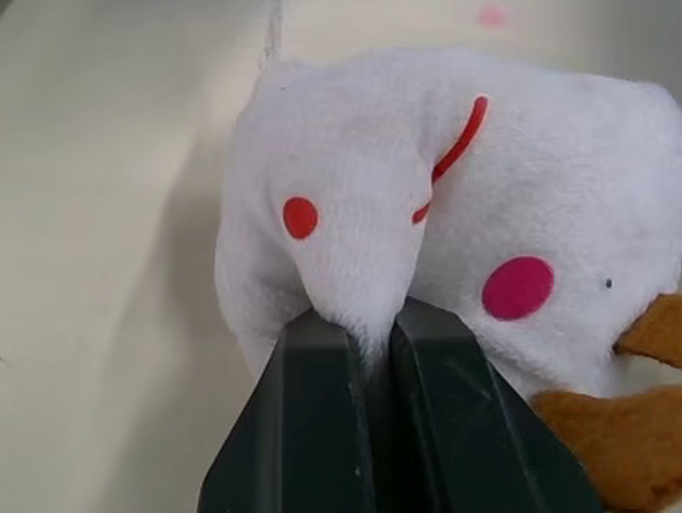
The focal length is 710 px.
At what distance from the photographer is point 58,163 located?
0.455 ft

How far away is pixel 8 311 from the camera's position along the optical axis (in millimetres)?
120

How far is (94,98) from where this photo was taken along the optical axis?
14.8 cm

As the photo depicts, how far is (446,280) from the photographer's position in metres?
0.096

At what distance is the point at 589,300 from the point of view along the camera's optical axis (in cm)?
9.6

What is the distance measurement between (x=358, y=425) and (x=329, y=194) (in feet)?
0.104

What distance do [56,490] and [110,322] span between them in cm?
2.8

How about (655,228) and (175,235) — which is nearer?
(655,228)

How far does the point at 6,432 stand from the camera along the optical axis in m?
0.108

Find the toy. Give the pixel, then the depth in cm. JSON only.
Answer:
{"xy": [511, 179], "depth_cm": 9.4}

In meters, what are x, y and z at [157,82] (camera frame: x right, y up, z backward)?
(-0.039, 0.037, -0.149)

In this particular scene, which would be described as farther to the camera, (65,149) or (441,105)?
(65,149)

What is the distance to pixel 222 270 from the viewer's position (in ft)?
0.338

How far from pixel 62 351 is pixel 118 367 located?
11 millimetres

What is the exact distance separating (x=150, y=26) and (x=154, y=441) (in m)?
0.098

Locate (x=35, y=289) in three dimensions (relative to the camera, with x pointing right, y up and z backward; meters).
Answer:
(-0.055, -0.006, -0.123)

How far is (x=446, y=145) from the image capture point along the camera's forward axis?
94 millimetres

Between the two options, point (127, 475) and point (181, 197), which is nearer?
point (127, 475)
